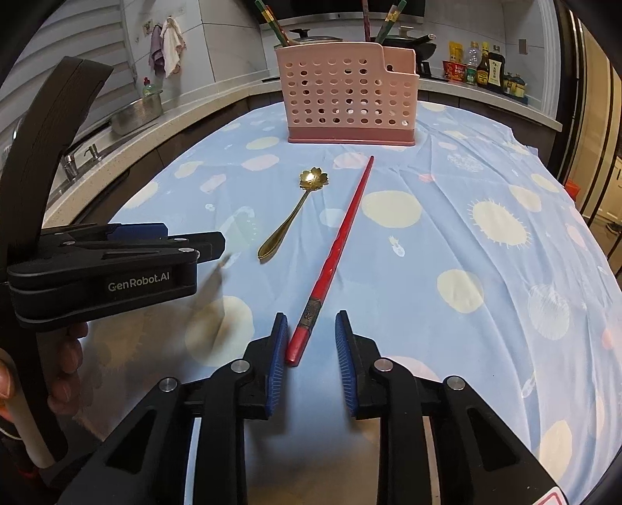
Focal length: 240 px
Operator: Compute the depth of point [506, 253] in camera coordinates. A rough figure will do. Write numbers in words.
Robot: fourteen centimetres
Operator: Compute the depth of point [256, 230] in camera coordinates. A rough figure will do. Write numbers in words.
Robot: nineteen centimetres
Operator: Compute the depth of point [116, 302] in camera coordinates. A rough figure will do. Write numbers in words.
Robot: seven centimetres
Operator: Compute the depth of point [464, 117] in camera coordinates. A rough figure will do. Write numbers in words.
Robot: forty centimetres
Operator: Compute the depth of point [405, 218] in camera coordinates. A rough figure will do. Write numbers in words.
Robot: eighteen centimetres
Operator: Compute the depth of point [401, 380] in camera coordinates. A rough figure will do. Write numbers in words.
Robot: seven centimetres
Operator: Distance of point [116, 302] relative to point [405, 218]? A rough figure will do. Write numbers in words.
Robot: nineteen centimetres
